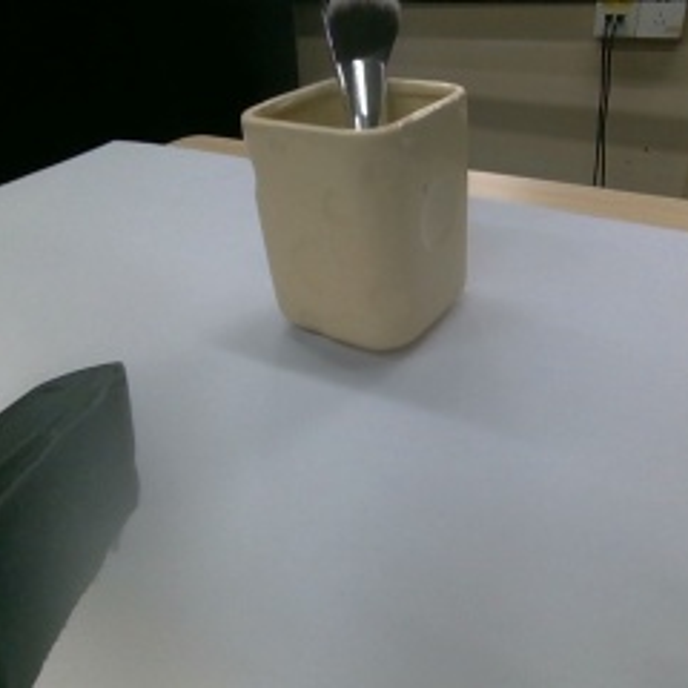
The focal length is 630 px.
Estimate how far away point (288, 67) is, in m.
1.314
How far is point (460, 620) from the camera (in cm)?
18.7
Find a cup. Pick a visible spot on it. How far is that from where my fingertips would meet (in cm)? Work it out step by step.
Where the fingertips would meet: at (423, 378), depth ≈ 11.2 cm
Cup: at (365, 207), depth ≈ 25.1 cm
Ahead = object depth - fingertip depth = 25.1 - 11.2 = 13.9 cm
Right of the fingertips ≈ -1.2 cm
Down from the fingertips ≈ -6.1 cm
Distance = √(ahead² + right² + down²) = √(13.9² + (-1.2)² + (-6.1)²) = 15.2 cm
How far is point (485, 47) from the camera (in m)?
1.436
